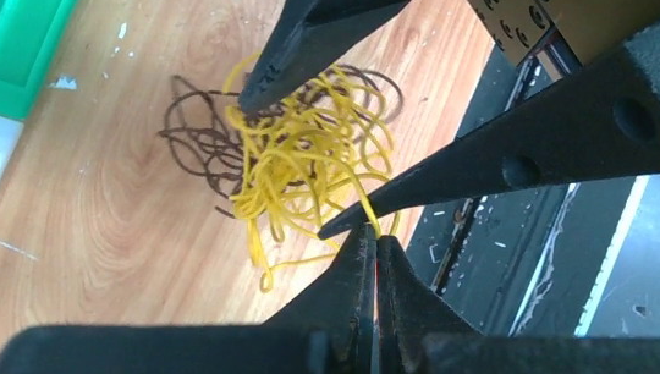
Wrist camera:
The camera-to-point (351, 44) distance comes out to 16.5 cm.
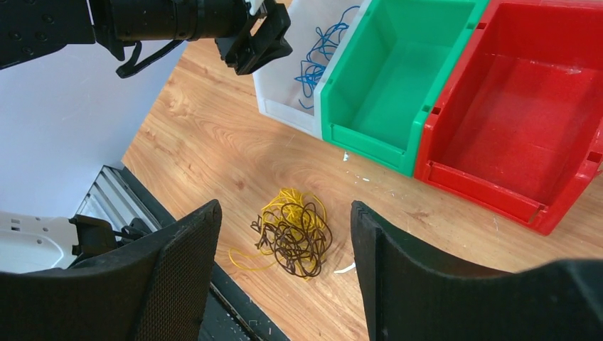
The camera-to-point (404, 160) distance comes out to 31.1 cm.
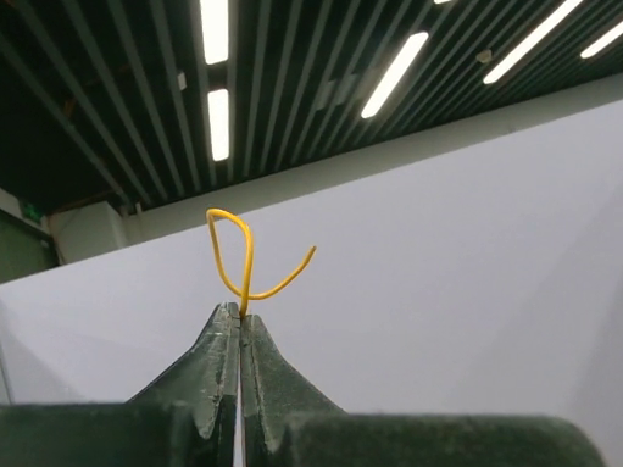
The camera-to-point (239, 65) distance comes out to 279.5 cm.
